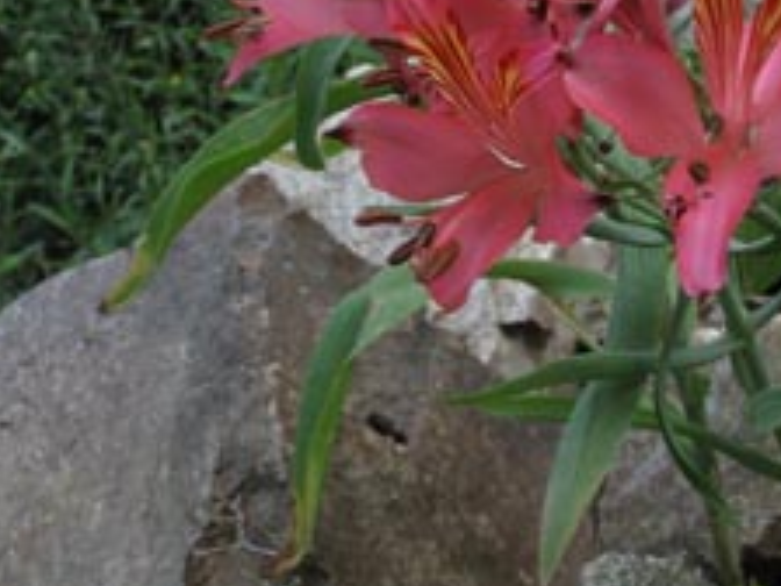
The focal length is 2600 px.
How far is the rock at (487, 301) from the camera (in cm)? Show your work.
Opposite edges: (282, 158), (525, 358)
Real size ≈ 9.4 cm
Apparent size = √((525 - 282)² + (358 - 158)²) = 315 px
Distance from the camera = focal length × real size / apparent size = 2600 × 9.4 / 315 = 77.6 cm
